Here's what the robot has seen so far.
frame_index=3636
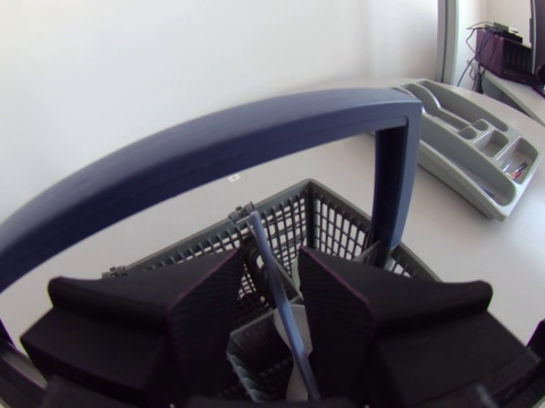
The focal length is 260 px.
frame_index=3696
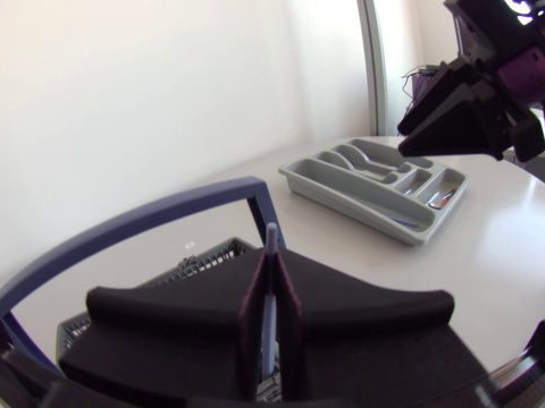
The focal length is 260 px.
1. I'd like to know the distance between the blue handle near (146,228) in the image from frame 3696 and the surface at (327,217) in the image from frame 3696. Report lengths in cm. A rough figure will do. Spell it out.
Thirty-nine centimetres.
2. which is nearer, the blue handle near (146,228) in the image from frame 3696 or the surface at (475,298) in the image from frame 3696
The blue handle near (146,228) in the image from frame 3696.
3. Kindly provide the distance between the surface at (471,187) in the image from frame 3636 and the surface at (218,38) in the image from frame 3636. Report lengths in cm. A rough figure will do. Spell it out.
Fifty-eight centimetres.
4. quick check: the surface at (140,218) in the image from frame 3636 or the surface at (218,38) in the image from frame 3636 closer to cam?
The surface at (140,218) in the image from frame 3636.
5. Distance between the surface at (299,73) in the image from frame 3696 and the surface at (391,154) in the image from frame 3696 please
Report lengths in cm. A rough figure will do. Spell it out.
Forty-eight centimetres.
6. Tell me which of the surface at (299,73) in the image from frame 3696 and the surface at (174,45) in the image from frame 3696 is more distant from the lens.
The surface at (299,73) in the image from frame 3696.
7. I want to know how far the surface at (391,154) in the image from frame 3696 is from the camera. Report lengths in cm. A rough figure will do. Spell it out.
Sixty-one centimetres.
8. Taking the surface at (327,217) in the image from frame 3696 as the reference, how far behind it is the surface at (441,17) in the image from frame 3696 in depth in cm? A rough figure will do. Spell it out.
Seventy-eight centimetres.
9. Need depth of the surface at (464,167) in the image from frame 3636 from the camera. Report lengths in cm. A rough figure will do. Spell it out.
Thirty-three centimetres.
